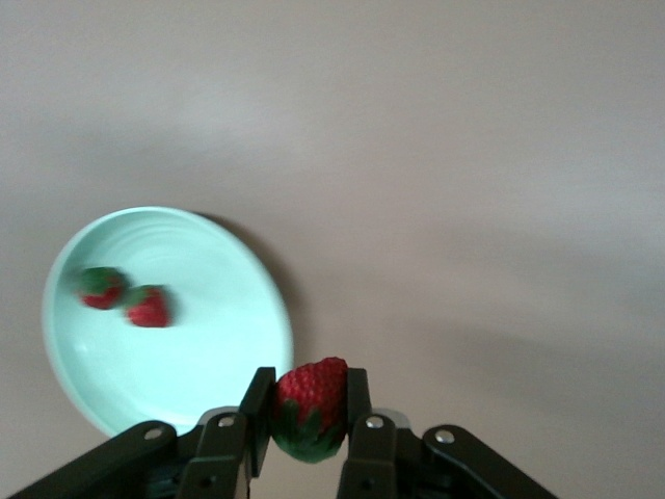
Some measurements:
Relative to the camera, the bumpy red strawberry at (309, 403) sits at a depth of 0.136 m.
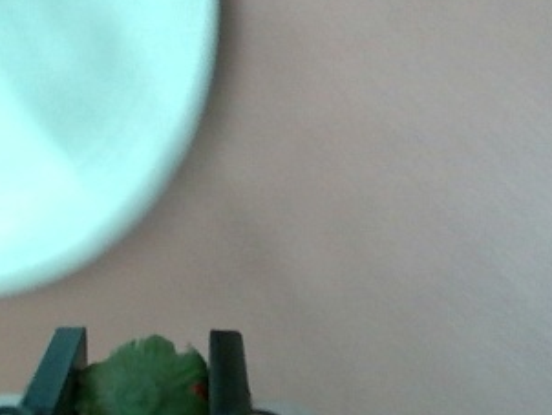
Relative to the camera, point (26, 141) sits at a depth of 0.236 m.
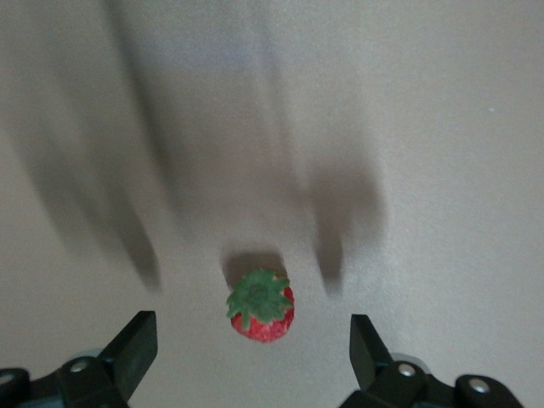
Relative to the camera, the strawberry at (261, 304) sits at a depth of 0.156 m.
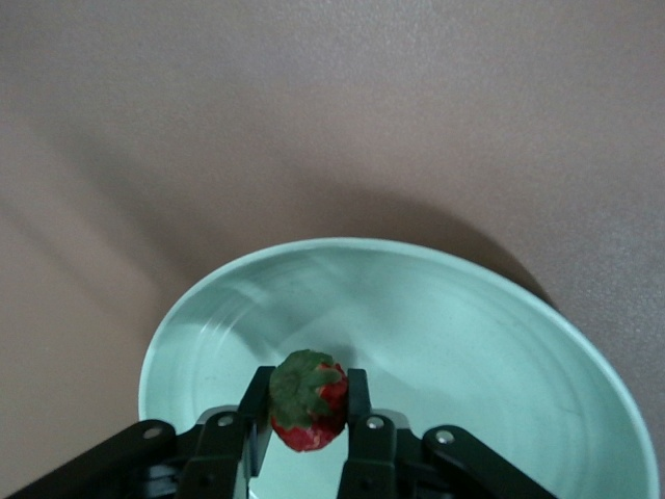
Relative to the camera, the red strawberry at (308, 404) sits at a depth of 0.136 m.
